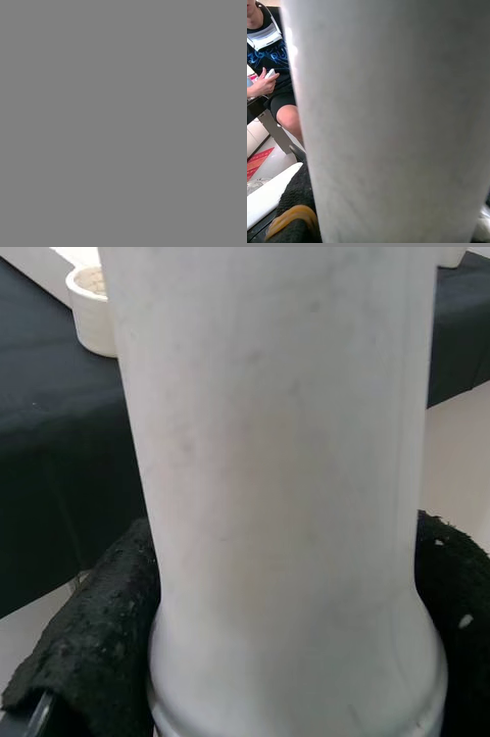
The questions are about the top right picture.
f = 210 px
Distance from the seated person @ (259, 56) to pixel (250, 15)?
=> 18.5 centimetres.
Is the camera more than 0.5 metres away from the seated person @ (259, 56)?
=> Yep.
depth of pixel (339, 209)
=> 6.1 centimetres.
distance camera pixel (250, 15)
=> 87.9 centimetres.
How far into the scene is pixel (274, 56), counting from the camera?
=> 100.4 centimetres.
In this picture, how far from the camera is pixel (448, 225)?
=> 6.3 centimetres.
